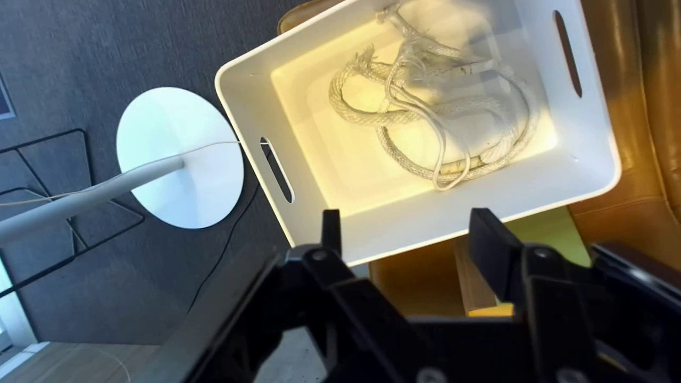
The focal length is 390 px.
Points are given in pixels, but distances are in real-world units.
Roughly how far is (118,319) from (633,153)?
6.862 feet

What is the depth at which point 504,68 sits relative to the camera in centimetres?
53.4

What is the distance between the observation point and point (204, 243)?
1584 mm

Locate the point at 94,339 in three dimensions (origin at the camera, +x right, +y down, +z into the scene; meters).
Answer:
(-1.230, 0.748, 1.964)

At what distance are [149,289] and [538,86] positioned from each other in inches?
69.34

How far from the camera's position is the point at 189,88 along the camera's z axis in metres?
1.40

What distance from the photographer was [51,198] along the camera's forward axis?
173.4 centimetres

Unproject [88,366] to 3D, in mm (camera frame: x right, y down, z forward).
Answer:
(-1167, 818, 1816)

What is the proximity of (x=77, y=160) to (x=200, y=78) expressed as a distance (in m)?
0.74

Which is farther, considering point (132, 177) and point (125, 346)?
point (125, 346)

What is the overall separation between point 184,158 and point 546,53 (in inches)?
50.69

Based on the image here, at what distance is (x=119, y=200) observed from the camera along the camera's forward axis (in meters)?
1.65

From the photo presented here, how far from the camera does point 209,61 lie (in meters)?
1.34

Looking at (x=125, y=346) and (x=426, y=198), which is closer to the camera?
(x=426, y=198)

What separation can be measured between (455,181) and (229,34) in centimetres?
102.6

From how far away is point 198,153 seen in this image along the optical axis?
1.44m

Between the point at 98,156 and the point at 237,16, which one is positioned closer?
the point at 237,16

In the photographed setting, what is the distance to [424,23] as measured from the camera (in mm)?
537

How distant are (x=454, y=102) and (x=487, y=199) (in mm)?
146

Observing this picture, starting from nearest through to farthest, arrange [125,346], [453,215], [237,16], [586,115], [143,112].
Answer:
[586,115] < [453,215] < [237,16] < [143,112] < [125,346]

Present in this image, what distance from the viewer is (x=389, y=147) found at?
58.9 centimetres

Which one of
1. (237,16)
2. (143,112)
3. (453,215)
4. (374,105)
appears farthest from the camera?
(143,112)

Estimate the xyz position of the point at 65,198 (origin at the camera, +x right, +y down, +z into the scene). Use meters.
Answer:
(-0.763, 0.021, 1.088)
